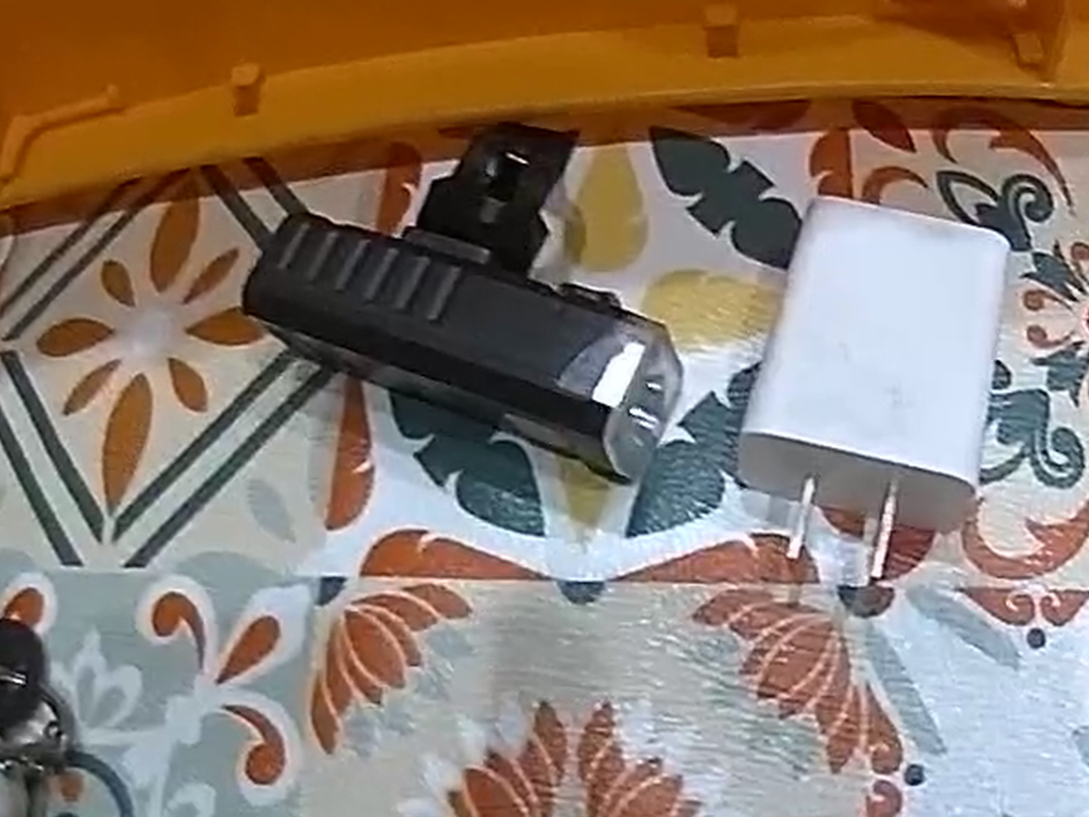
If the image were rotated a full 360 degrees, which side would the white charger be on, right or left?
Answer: right
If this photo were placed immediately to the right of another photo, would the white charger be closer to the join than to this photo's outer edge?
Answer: no
